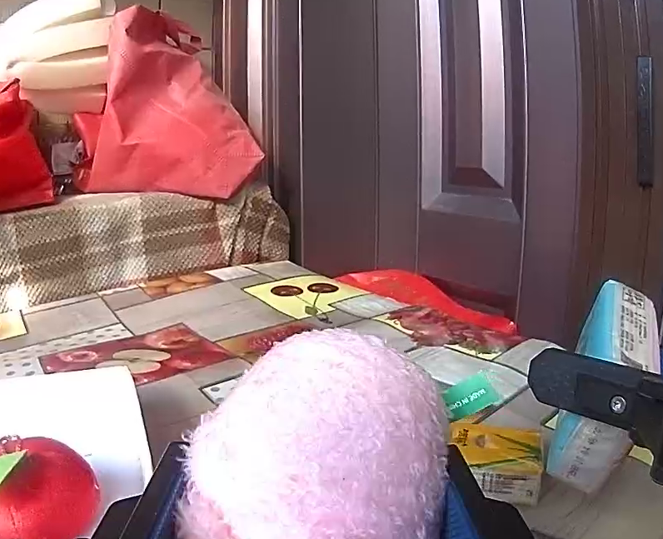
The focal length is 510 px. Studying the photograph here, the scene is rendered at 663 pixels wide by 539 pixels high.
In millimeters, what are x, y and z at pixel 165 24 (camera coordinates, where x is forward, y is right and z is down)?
(813, -288, -446)

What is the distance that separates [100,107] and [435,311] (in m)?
0.672

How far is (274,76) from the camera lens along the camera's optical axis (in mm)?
910

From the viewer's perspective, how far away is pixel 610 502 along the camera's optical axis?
0.241 metres

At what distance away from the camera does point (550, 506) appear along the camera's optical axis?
245mm

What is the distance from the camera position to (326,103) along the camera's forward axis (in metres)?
0.900

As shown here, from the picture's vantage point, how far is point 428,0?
83.6 cm

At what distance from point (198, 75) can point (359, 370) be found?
31.61 inches

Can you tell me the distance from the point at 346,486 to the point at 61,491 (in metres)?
0.175

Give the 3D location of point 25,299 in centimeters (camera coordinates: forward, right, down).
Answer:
(66.5, -45.2, 3.3)

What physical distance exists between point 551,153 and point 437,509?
2.292ft

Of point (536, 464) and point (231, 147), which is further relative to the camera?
point (231, 147)

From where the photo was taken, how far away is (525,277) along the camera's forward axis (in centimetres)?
75.6

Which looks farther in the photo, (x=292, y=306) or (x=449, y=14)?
(x=449, y=14)

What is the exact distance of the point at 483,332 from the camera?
49.5 centimetres

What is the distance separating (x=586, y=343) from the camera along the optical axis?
180 mm

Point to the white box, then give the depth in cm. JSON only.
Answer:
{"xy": [102, 416], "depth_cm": 31.0}

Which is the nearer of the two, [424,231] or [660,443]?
[660,443]
